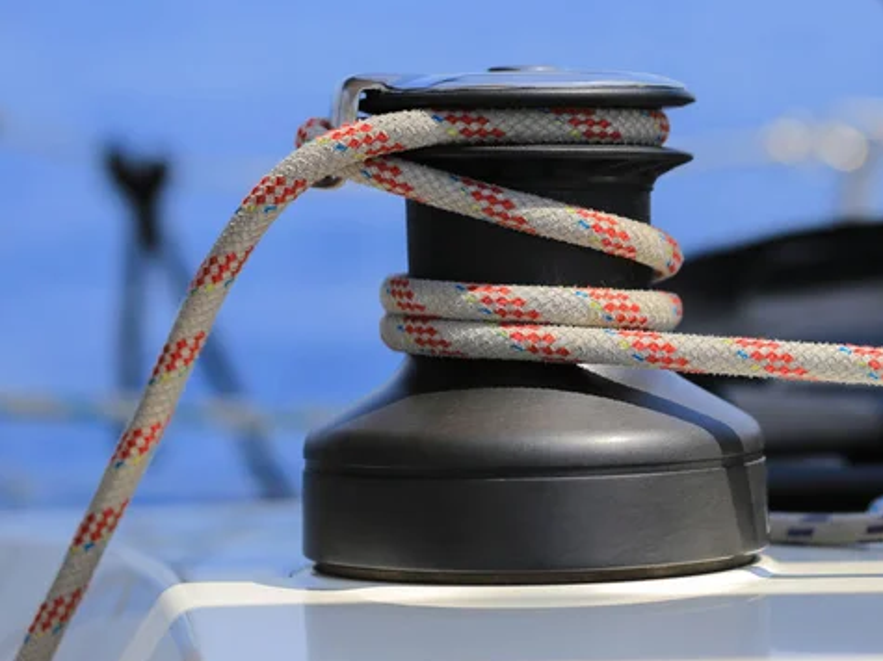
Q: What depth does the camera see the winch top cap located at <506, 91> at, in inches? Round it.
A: about 34 in
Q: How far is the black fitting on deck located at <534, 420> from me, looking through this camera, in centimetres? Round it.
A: about 85 cm
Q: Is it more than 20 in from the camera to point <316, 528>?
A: yes
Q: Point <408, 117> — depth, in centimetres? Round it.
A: about 86 cm
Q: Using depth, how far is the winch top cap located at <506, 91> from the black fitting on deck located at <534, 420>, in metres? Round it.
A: about 0.10 m
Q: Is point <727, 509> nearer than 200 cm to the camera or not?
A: yes
